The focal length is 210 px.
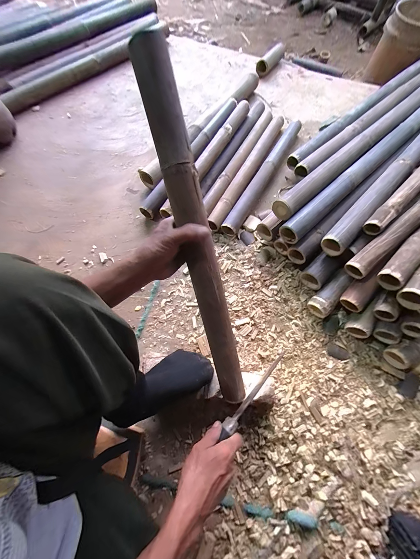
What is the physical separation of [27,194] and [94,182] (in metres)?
0.253

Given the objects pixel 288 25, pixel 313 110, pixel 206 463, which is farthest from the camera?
pixel 288 25

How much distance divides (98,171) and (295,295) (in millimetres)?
885

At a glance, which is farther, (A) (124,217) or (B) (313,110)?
(B) (313,110)

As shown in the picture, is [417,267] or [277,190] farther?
[277,190]

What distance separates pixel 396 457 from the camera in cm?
48.0

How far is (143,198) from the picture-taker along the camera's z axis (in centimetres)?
79.3

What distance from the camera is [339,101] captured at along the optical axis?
41.82 inches

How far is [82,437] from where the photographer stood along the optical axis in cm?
31.1

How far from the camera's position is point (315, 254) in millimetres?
635

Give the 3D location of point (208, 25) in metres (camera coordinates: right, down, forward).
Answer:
(-0.009, -2.034, 1.705)

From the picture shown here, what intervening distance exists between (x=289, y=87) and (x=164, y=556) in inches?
65.23

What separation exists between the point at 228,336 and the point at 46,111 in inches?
52.04

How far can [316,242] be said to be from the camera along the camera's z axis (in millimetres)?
617

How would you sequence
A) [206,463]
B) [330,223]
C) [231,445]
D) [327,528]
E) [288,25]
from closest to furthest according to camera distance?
[206,463] → [231,445] → [327,528] → [330,223] → [288,25]

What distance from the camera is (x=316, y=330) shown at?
1.974ft

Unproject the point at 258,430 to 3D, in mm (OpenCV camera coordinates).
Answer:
(117, 363, 513)

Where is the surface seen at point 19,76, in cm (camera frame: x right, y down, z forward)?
(-90.5, -96.7, 101.3)

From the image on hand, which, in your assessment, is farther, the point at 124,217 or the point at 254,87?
the point at 254,87

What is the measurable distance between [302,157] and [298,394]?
30.73 inches

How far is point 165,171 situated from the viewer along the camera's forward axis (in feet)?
1.132

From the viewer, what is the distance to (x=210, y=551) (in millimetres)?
436

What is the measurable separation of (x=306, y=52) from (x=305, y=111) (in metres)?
1.100
